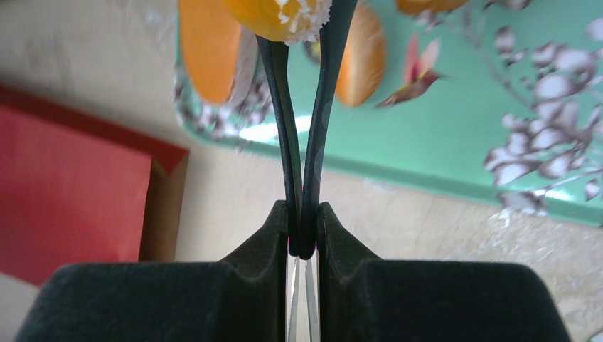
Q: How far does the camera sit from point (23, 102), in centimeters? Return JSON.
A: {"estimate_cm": 36.4}
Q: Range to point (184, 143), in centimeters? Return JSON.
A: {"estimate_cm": 35.5}
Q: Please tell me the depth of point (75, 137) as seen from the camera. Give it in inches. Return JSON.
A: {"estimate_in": 12.4}
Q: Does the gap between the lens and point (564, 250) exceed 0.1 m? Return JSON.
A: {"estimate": true}
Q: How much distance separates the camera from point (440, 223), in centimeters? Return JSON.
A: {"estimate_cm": 29.0}
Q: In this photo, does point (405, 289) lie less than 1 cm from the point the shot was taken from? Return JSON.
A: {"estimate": false}
